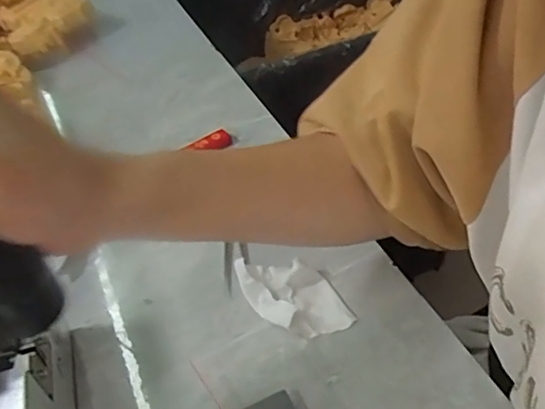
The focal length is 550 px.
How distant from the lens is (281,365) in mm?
351

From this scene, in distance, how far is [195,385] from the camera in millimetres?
344

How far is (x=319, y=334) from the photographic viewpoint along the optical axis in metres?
0.36

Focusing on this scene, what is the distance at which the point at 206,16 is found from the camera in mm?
1044

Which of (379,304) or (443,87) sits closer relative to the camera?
(443,87)

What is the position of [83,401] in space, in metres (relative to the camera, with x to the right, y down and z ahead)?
(-0.117, 0.122, 0.342)

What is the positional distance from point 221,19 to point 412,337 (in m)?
0.85

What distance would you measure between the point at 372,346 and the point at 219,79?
0.34 meters

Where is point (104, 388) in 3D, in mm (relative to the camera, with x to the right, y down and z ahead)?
(-105, 115, 346)

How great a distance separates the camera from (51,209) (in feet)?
0.67

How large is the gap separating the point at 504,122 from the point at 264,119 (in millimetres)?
295

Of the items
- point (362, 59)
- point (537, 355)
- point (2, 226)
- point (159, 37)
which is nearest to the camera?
point (2, 226)

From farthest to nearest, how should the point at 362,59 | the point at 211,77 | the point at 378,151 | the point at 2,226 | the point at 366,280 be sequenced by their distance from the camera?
the point at 211,77
the point at 366,280
the point at 362,59
the point at 378,151
the point at 2,226

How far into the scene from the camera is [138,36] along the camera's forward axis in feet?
2.25

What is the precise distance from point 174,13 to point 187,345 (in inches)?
19.62

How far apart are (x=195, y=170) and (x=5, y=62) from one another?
0.41 m

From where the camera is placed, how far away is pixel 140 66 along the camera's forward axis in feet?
1.99

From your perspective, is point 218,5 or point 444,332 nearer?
point 444,332

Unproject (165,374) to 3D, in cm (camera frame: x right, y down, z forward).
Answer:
(-6.8, 10.7, 34.8)

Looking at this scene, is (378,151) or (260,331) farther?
(260,331)

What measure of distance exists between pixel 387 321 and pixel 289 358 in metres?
0.07

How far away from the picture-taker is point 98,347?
0.37m

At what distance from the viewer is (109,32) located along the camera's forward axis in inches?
26.72
